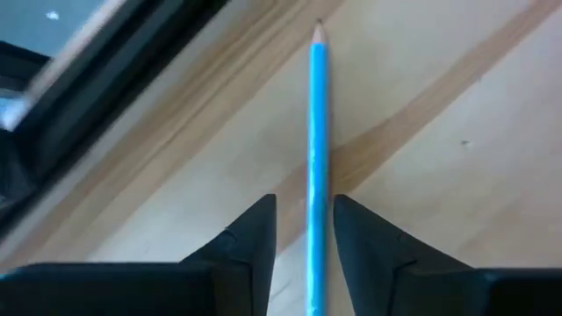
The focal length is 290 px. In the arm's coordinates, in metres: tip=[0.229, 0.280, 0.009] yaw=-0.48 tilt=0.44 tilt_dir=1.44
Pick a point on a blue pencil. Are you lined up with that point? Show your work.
Blue pencil: pixel (317, 158)
Spot straight below the gripper: (309, 209)
Gap right in the image ≈ 0.004 m
Gap up in the image ≈ 0.020 m
Image right, in the arm's axes = (cos(yaw), sin(yaw)) = (cos(-0.48), sin(-0.48)) = (0.887, -0.462)
Image up, in the arm's axes = (-sin(yaw), cos(yaw)) = (0.462, 0.887)
Move = gap right * image right + gap up * image up = 0.004 * (0.887, -0.462) + 0.020 * (0.462, 0.887) = (0.013, 0.016) m
New position = tip + move = (0.229, 0.280) + (0.013, 0.016) = (0.242, 0.296) m
Distance to move = sqrt(0.013^2 + 0.016^2) = 0.021 m
Lined up (within 0.02 m)? 0.021 >= 0.02, so no
